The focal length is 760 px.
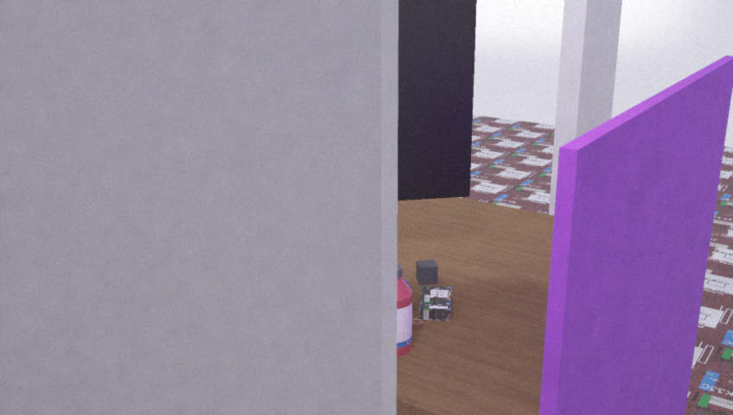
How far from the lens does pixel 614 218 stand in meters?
0.95

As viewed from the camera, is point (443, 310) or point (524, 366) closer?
point (524, 366)

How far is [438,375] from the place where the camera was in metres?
1.10

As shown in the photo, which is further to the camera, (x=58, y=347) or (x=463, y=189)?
(x=463, y=189)

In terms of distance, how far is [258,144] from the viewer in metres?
0.56

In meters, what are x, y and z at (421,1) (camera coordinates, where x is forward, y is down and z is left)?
(1.340, -0.362, -0.096)

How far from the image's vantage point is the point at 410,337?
45.58 inches

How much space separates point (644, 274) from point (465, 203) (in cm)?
72.9

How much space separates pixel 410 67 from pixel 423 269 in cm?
36.5

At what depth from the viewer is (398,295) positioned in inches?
44.25

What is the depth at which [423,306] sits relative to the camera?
1259mm

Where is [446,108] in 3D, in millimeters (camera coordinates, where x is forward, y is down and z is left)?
(1409, -183, -148)

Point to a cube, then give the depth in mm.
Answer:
[426,271], 1390 mm

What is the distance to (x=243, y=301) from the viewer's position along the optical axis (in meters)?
0.62

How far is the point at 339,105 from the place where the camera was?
1.671 ft

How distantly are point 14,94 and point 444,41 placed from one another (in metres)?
0.82

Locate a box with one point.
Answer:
[435, 303]

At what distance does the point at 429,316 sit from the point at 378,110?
810mm

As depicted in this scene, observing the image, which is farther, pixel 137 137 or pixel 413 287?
pixel 413 287
